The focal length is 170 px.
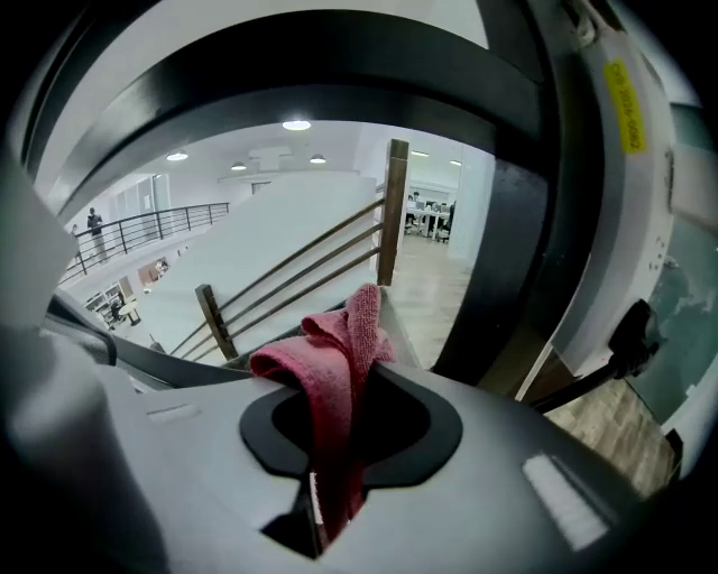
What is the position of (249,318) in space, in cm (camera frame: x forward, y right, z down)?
(152.6, -114.0, 39.1)

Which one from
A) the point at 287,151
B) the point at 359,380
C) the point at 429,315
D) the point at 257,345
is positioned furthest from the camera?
the point at 287,151

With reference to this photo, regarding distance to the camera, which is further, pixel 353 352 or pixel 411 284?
pixel 411 284

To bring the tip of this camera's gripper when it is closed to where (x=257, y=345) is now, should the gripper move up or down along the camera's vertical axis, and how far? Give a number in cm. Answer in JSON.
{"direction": "down", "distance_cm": 68.4}

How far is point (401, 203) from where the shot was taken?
1116 mm

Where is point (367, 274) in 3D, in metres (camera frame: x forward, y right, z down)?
(1.413, 0.058, -0.059)

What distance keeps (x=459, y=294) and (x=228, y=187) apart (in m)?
7.547

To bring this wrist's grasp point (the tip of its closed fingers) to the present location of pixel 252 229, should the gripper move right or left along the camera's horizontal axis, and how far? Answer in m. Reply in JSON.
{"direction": "left", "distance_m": 0.861}

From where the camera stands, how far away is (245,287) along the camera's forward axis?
1.390 meters

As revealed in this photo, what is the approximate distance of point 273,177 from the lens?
476.8 cm

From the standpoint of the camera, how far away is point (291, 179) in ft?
3.537

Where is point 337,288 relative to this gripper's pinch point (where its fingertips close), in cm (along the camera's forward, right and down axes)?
(133.7, -19.6, 1.3)

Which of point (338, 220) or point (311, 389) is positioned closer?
point (311, 389)

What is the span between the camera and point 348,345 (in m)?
0.094

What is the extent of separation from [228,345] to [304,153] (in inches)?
201.10

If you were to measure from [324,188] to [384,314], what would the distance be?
98.6cm

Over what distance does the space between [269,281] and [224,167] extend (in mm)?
5819

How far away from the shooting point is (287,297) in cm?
145.1

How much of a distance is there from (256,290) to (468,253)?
9.079 feet

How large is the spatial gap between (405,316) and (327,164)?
520.2cm

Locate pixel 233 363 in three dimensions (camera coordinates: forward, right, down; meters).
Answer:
(1.597, -1.500, 0.983)

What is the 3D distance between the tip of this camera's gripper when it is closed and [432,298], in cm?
130.0

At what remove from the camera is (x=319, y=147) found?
401.2cm

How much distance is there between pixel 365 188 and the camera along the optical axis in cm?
115.5

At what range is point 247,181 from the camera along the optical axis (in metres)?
4.669

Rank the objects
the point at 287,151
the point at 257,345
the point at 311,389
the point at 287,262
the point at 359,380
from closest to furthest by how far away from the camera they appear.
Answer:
the point at 311,389
the point at 359,380
the point at 287,262
the point at 257,345
the point at 287,151
